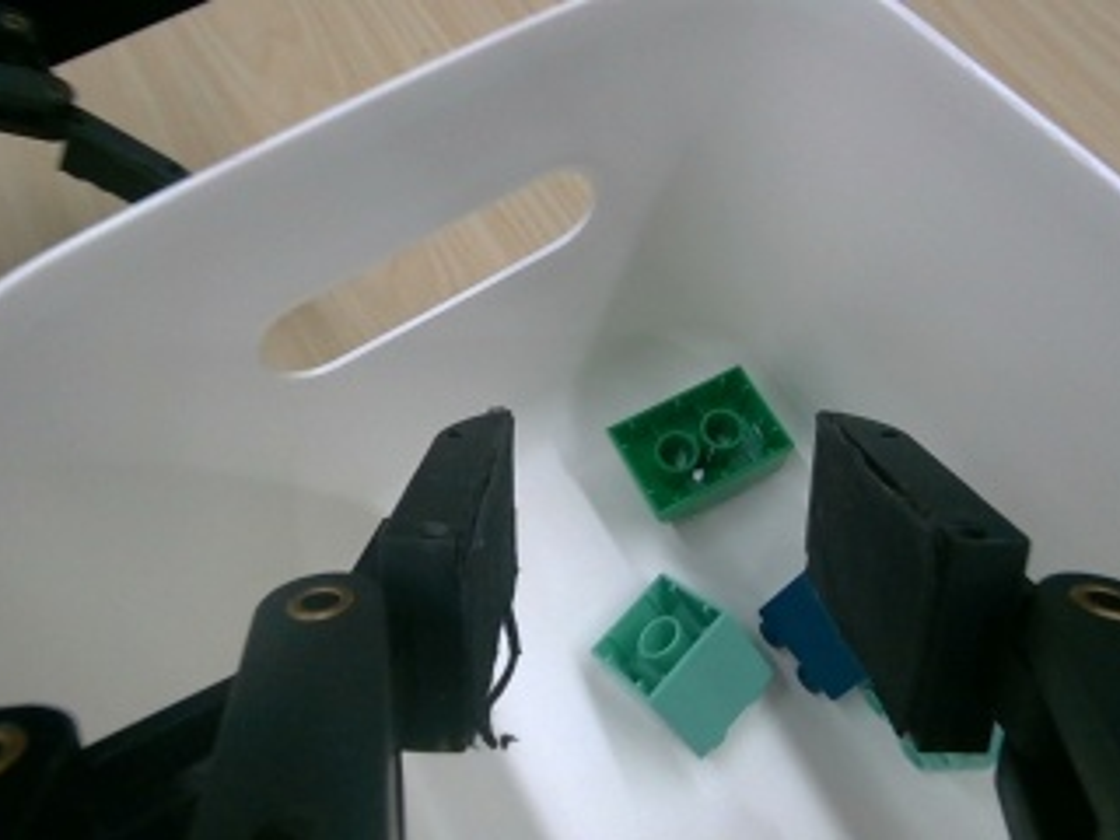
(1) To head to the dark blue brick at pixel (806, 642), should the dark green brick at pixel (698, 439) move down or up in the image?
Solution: down
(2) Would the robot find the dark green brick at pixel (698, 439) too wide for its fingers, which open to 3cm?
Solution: Yes
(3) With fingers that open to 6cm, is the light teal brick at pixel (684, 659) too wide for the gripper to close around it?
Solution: No
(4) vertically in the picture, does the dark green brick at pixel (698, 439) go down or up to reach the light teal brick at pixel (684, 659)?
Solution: down
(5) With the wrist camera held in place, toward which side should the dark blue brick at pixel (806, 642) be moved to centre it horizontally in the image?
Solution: left
